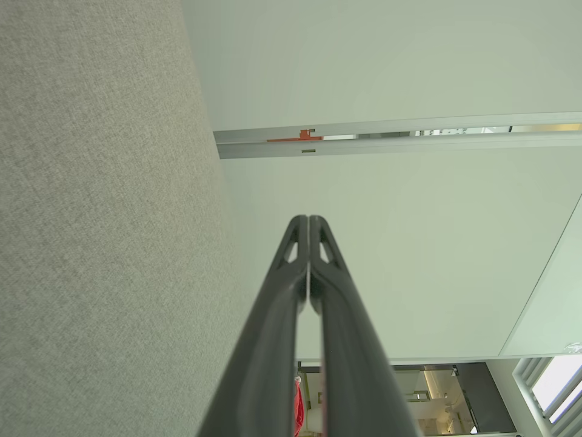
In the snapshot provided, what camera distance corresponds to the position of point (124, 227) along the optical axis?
21.7 centimetres

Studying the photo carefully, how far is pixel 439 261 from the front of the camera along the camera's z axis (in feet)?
2.950

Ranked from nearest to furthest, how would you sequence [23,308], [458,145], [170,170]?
[23,308]
[170,170]
[458,145]

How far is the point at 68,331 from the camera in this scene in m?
0.172

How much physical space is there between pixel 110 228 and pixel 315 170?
608 millimetres

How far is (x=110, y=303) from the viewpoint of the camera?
204 millimetres

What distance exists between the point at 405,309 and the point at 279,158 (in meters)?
0.699

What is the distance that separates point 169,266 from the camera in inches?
10.88

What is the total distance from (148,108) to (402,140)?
0.608 meters

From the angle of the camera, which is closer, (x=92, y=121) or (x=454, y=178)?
(x=92, y=121)

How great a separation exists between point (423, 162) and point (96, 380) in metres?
0.749

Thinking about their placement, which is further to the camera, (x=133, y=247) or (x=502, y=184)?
(x=502, y=184)

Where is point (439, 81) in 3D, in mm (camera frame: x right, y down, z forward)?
(322, -299, 618)

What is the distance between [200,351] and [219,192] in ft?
0.658

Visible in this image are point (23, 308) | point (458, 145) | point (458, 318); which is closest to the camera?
point (23, 308)

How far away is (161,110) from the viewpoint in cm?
26.8

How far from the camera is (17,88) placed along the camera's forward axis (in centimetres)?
14.2

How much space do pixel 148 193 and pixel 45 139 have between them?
0.305ft

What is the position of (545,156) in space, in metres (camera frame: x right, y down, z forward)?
(0.628, -0.152, 0.690)

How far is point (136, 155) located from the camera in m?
0.232

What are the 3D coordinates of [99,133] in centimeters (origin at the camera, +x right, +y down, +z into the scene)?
(-12.8, -5.6, 19.5)

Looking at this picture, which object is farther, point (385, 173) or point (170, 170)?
point (385, 173)

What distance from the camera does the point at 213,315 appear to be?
374mm
